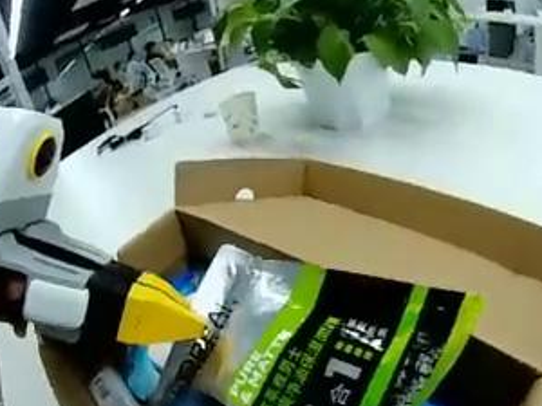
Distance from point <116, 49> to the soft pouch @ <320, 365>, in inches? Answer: 266.9 in
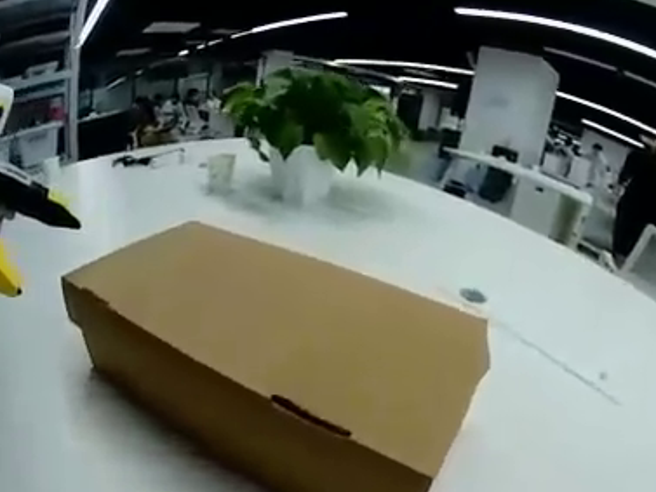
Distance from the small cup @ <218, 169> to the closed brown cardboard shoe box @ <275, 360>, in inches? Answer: 28.5 in
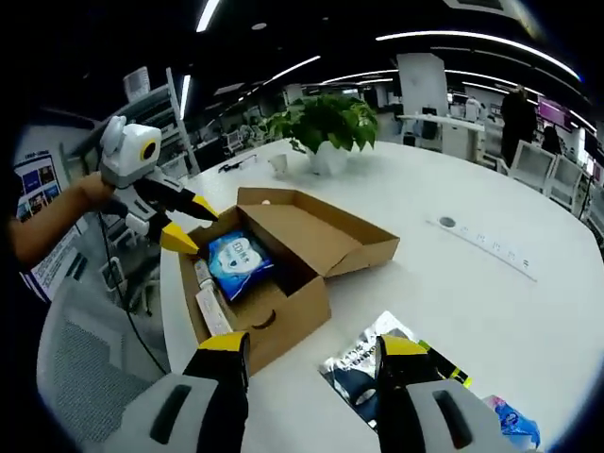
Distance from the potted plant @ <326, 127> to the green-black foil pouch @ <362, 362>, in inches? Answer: 23.4 in
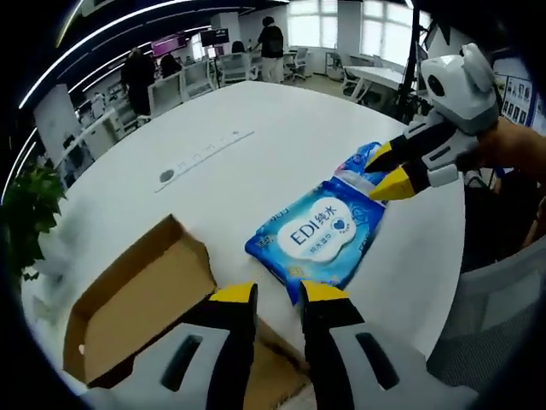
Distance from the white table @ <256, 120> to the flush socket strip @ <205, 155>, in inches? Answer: 7.9 in
